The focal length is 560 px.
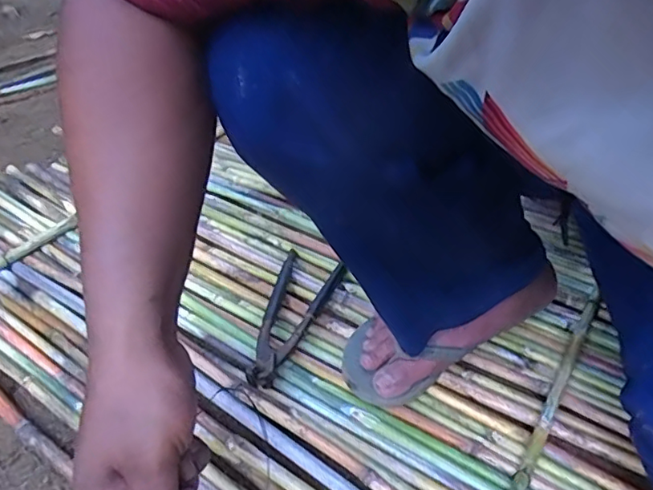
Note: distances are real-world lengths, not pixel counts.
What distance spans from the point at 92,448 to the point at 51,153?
977mm

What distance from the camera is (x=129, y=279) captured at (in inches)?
12.57

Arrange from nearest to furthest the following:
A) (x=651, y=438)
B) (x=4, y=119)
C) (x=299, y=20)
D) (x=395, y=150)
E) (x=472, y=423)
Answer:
(x=299, y=20)
(x=395, y=150)
(x=651, y=438)
(x=472, y=423)
(x=4, y=119)

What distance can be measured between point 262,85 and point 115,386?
184 mm

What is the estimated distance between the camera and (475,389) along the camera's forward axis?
1.916ft

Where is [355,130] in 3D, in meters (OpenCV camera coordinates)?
(0.017, -0.067, 0.325)

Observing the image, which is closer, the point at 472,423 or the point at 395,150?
the point at 395,150

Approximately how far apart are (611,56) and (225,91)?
21.9cm

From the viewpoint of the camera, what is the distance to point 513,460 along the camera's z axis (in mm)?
512

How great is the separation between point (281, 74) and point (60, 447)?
459 mm

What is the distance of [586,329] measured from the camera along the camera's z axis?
2.023 ft

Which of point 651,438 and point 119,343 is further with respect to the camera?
point 651,438

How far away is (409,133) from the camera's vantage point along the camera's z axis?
0.333 metres

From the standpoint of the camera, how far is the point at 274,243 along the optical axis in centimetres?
77.7

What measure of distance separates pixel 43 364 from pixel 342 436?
13.73 inches

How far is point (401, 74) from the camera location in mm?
313

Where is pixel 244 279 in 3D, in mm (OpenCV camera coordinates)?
(-107, 45, 725)

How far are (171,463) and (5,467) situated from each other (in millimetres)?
366

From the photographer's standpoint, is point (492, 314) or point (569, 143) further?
point (492, 314)

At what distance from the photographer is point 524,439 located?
528mm

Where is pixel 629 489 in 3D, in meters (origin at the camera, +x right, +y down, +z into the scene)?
(0.268, 0.216, 0.483)

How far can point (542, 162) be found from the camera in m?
0.234

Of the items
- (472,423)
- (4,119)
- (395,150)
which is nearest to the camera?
(395,150)
